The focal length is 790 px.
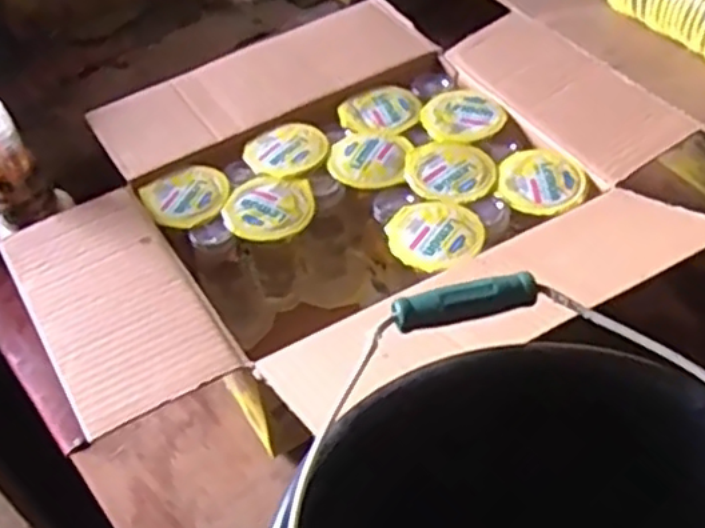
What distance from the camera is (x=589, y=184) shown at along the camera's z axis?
2.204 feet

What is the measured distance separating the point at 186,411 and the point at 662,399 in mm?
405

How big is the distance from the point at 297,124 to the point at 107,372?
0.299m

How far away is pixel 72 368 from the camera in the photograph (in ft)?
1.824

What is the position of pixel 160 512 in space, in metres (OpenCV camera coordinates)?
(-0.156, 0.202, 0.613)

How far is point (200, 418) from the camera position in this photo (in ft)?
2.206

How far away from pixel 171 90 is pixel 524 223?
1.223ft

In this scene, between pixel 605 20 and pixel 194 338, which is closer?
pixel 194 338

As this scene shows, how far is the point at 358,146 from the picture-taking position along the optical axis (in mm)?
714

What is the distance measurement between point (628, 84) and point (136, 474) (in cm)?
53.3

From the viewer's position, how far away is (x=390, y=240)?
0.643 meters

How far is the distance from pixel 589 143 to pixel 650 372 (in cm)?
32.3

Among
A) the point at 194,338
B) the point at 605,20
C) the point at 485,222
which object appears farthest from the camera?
the point at 605,20

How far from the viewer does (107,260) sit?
24.71 inches

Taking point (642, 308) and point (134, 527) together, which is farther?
point (642, 308)

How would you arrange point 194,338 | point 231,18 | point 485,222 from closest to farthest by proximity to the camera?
point 194,338
point 485,222
point 231,18

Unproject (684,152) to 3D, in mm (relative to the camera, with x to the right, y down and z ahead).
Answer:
(335, -109, 834)

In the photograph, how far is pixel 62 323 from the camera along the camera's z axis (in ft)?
1.924

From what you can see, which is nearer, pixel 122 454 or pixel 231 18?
pixel 122 454

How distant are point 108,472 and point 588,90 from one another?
532mm

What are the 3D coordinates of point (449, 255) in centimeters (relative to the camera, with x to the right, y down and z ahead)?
(7.5, -0.5, 62.5)

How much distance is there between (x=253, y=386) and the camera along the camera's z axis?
1.951ft

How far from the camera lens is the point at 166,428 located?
66.9 centimetres
